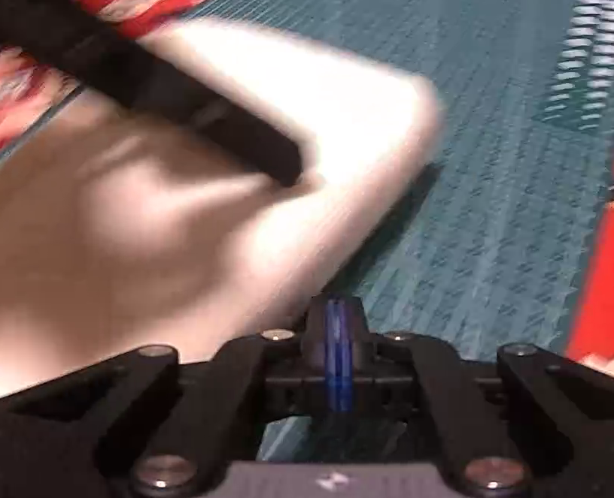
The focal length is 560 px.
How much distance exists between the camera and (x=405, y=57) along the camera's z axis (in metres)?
0.295

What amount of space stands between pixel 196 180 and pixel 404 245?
80mm

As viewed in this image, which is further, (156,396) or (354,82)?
(354,82)

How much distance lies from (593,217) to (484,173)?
0.050m

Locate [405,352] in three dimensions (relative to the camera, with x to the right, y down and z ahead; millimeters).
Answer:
(18, 19, 100)

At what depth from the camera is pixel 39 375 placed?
143mm

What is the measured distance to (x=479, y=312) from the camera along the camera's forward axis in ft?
0.601

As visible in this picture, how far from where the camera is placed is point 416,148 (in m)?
0.199

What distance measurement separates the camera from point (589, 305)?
17.7 centimetres

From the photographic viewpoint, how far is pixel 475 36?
0.305 m

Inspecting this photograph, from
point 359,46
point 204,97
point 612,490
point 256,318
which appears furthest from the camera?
point 359,46

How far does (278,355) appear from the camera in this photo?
10.4cm

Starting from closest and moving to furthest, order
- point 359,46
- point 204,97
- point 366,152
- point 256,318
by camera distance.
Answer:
point 204,97
point 256,318
point 366,152
point 359,46

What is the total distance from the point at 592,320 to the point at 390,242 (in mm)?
81

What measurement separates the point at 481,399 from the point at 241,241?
0.103m

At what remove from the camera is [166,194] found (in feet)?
0.591

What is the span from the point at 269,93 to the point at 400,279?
84mm

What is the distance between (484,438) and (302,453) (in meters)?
0.105

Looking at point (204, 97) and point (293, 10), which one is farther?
point (293, 10)

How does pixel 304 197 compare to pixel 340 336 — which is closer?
pixel 340 336

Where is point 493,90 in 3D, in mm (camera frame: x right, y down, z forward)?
(95, -79, 266)

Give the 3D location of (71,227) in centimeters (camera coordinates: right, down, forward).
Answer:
(-8.0, -0.6, 17.9)

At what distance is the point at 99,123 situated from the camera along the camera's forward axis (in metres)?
0.211
